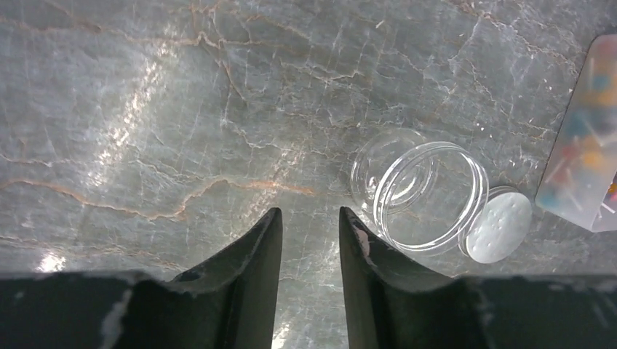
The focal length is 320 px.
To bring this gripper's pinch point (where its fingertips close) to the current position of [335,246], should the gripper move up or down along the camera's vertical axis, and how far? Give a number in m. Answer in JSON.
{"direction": "down", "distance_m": 0.044}

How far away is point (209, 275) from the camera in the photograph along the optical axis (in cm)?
7.4

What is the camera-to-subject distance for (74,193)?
20.1 cm

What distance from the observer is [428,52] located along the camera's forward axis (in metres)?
0.239

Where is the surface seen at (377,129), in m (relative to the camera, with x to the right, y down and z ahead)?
(0.050, -0.037, 0.249)

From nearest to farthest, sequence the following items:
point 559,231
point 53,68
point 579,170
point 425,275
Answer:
point 425,275
point 53,68
point 579,170
point 559,231

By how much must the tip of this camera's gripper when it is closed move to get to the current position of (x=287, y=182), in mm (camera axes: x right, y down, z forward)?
(-18, -13, 93)

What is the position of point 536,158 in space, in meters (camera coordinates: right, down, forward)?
(0.223, -0.017, 0.312)

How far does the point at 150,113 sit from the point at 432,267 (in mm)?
291

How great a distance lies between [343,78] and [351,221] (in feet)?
0.445

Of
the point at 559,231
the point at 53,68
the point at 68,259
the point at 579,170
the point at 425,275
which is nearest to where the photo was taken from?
the point at 425,275

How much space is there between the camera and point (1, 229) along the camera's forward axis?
0.196 m

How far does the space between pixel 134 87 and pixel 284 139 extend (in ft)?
0.329

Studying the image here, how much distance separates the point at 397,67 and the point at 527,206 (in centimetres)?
20.7

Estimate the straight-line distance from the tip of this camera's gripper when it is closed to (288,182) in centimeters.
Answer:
9.6

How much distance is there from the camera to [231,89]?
0.207 metres

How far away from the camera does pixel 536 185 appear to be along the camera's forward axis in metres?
0.325

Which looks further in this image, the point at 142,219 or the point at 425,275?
the point at 142,219

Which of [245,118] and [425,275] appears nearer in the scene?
[425,275]

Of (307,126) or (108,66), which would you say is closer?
(108,66)

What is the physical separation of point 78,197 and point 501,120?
33.9 cm

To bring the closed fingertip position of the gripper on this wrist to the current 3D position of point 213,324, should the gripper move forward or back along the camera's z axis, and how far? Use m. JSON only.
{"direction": "back", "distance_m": 0.098}

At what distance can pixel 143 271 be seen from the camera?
233 mm

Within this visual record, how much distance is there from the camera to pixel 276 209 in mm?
167

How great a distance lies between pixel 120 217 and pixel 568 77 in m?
0.395

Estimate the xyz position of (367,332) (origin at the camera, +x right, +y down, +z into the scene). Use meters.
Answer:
(0.012, 0.034, 0.067)

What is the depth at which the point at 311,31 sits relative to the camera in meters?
0.209
